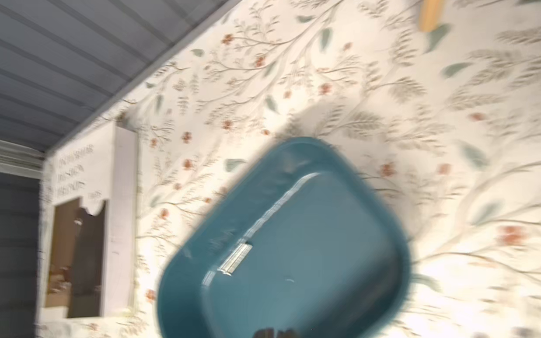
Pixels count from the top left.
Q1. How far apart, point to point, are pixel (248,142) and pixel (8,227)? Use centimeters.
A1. That's roughly 54.0 cm.

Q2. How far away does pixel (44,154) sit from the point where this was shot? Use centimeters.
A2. About 66.6 cm from the camera.

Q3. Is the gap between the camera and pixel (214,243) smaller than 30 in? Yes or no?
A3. yes

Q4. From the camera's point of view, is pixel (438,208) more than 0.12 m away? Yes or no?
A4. yes

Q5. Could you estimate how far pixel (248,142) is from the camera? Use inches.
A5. Its depth is about 15.6 in.

